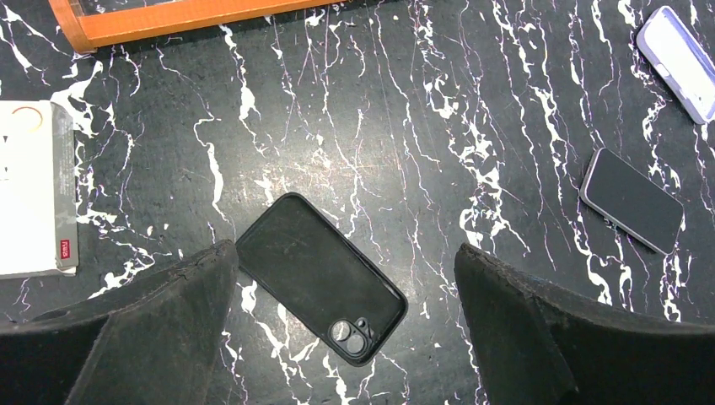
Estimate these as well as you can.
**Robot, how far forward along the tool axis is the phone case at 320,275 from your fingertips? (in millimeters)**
70 mm.

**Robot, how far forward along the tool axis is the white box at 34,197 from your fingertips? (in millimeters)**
68 mm.

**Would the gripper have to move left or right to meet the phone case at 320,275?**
left

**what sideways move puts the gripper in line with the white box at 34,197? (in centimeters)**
About 19.8 cm left.

